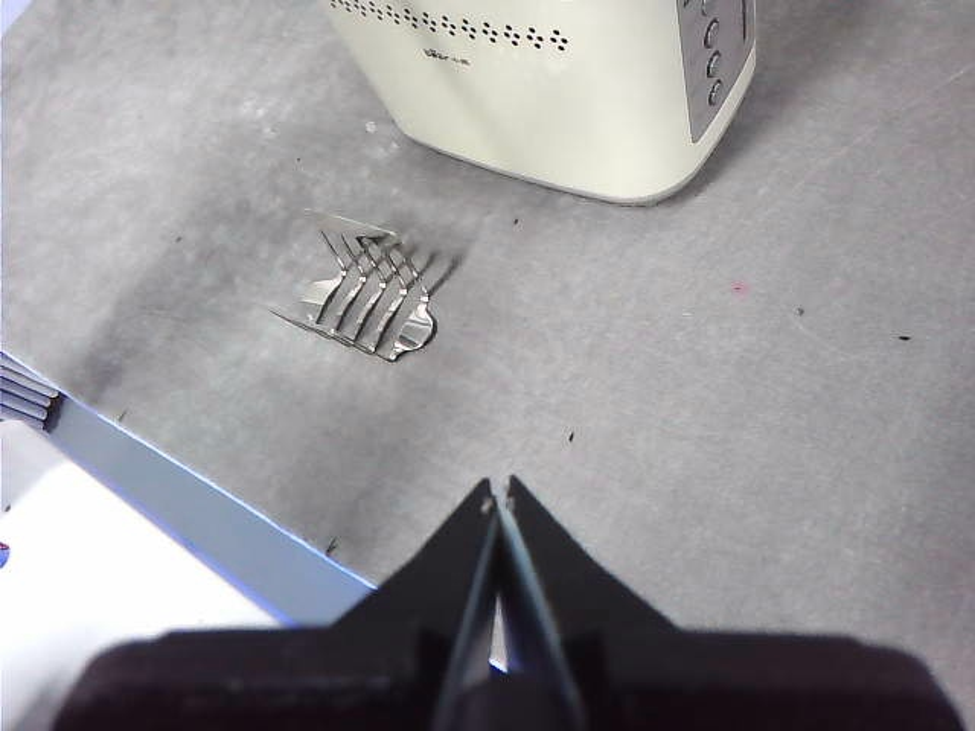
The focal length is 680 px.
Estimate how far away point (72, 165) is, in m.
0.677
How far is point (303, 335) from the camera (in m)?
0.499
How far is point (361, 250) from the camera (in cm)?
51.3
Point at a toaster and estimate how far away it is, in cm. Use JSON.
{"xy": [604, 99], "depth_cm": 35.9}
